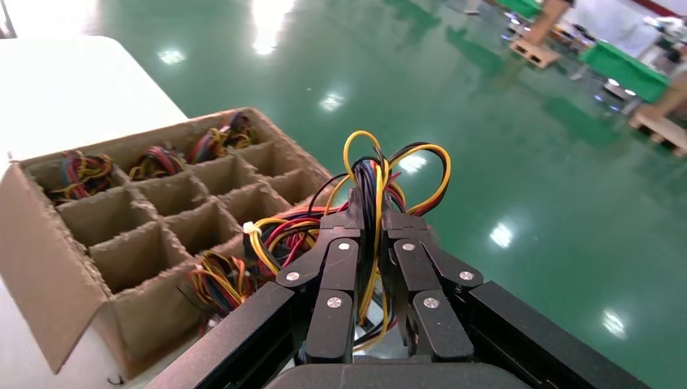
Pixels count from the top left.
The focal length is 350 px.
the surface at <104, 153> depth estimate (m): 0.531
nearer the camera, the surface at <179, 181> or the surface at <78, 258>: surface at <78, 258>
Euclidean the surface at <107, 254>–the surface at <36, 153> (m): 0.528
estimated 3D distance, the surface at <159, 327> to the surface at <142, 328> (m): 0.026
est. distance the surface at <78, 258> to the surface at <179, 181> (m): 0.193
viewer distance to the surface at <107, 254> (m): 0.447
the surface at <159, 327> depth value (m): 0.457
which nearer the surface at <36, 153> vs the surface at <142, 328>: surface at <142, 328>
